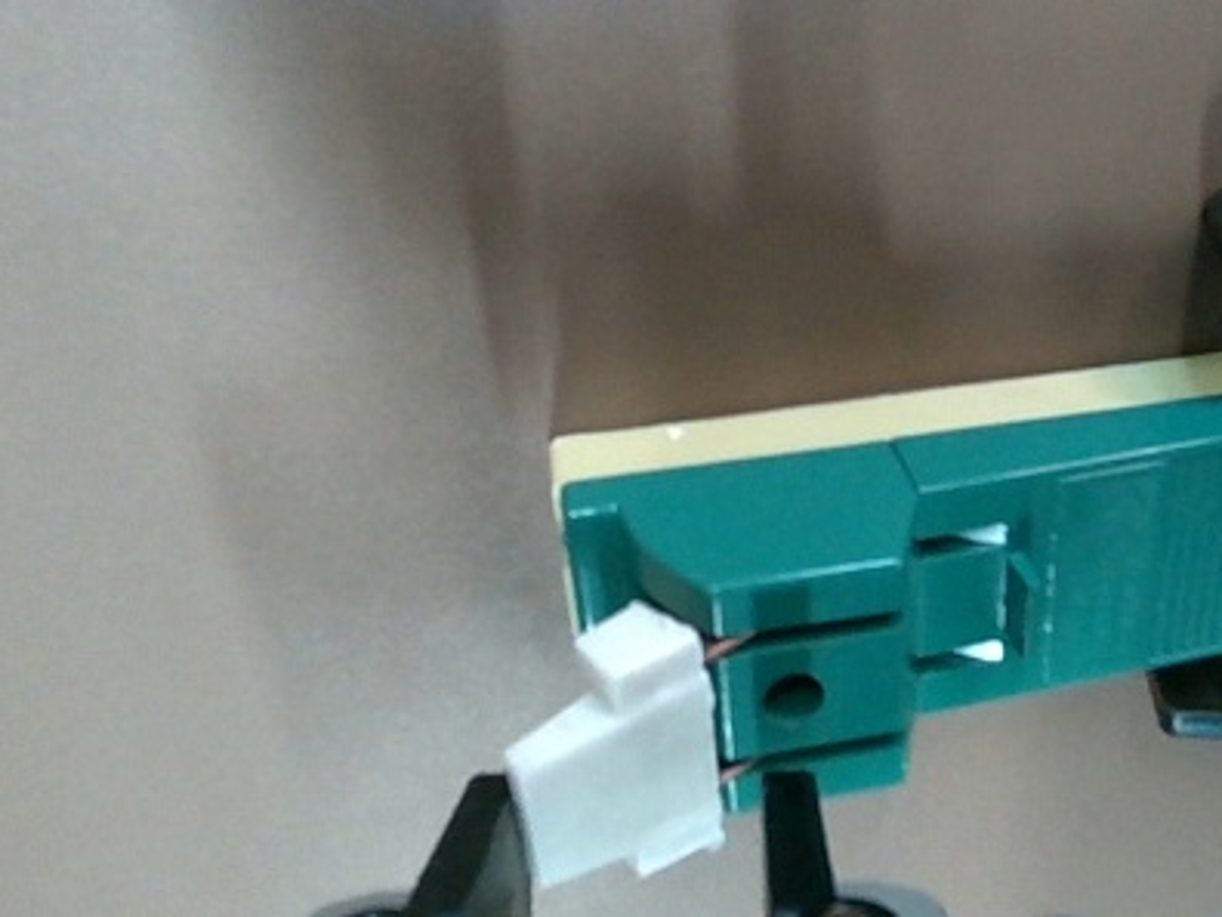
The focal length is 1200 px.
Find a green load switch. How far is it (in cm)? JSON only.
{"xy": [881, 560], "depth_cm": 16.1}
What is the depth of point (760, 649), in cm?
16.2
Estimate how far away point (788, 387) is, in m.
0.197
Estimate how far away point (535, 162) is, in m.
0.174
